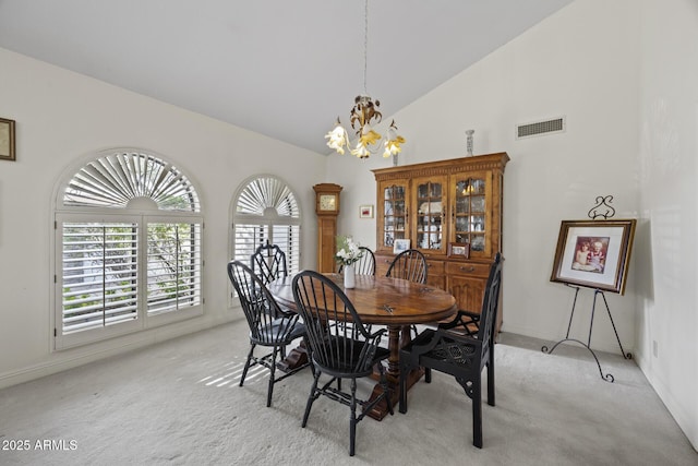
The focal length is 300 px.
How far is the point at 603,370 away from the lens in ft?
9.19

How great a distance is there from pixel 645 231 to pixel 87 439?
15.4 ft

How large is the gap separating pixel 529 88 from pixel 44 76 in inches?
192

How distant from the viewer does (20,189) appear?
245 cm

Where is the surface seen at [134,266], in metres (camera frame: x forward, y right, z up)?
(3.09, -2.20, -0.35)

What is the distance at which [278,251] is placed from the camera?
366 centimetres

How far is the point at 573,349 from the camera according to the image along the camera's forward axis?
10.6ft

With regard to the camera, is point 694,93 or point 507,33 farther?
point 507,33

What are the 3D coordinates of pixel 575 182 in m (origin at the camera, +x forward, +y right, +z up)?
(3.37, 2.53, 0.56)

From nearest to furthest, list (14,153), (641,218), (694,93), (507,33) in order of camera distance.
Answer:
(694,93) → (14,153) → (641,218) → (507,33)

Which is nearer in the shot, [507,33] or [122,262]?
[122,262]

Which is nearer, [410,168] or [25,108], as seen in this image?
[25,108]

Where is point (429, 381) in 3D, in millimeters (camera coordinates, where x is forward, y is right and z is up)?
(2533, 674, -1247)

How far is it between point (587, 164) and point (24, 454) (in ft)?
16.9

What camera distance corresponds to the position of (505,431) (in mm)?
1939

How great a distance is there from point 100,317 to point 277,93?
9.85 ft

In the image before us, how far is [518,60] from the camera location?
145 inches

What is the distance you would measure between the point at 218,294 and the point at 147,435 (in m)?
2.12

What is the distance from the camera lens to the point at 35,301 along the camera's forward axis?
2545 mm

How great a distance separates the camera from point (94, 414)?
6.83 feet

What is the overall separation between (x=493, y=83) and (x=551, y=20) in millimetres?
821

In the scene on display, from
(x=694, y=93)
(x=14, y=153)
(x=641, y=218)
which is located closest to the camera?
(x=694, y=93)

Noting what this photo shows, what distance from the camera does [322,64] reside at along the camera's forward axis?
335 centimetres
